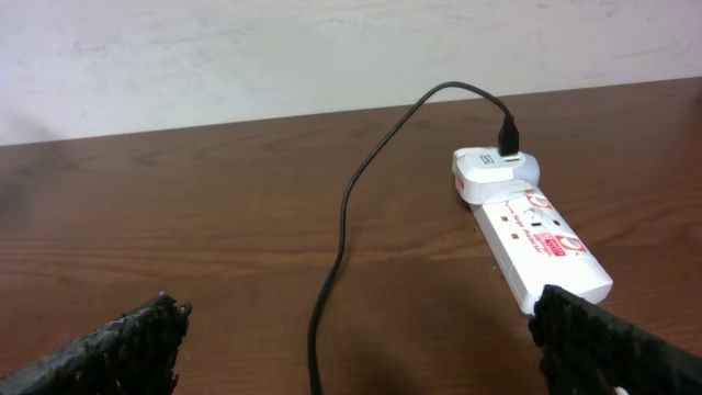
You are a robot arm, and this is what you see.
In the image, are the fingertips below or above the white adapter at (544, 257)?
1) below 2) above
1
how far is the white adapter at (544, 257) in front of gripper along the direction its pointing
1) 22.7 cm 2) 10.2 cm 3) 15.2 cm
3
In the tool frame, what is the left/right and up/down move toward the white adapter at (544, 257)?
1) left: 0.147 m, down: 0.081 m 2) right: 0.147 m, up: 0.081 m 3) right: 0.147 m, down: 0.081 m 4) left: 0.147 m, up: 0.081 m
3
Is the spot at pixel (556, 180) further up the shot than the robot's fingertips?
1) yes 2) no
1
